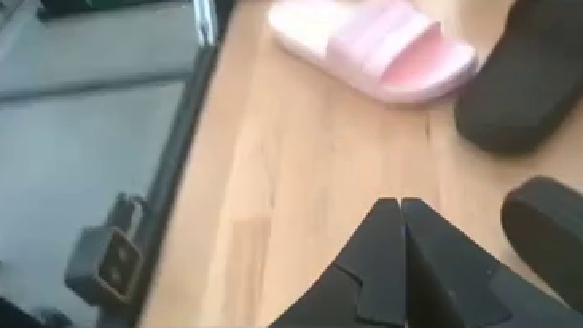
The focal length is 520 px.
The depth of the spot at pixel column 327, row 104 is 0.52 meters.
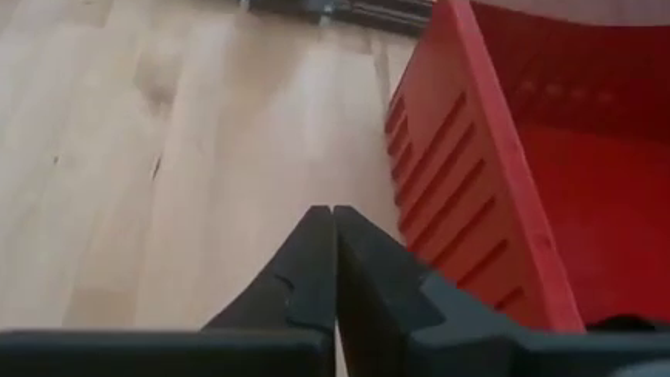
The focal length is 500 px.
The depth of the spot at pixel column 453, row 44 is 0.39 meters.
